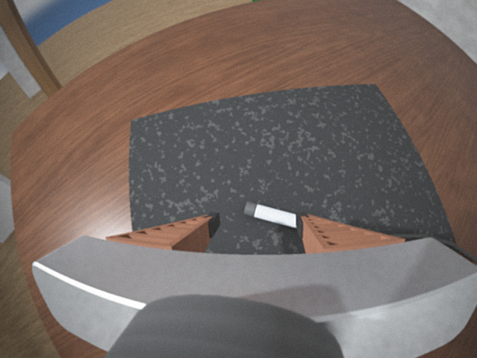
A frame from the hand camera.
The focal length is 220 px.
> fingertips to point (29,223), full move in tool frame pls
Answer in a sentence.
Reaching point (29,223) means the fingers travel 0.333 metres to the left, 0.045 metres down and 0.006 metres forward.
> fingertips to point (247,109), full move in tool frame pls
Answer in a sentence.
Reaching point (247,109) means the fingers travel 0.021 metres to the left, 0.098 metres up and 0.137 metres forward.
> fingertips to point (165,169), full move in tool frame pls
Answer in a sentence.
Reaching point (165,169) means the fingers travel 0.110 metres to the left, 0.026 metres up and 0.080 metres forward.
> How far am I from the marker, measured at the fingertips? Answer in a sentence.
Measured at the fingertips, my distance to the marker is 0.058 metres.
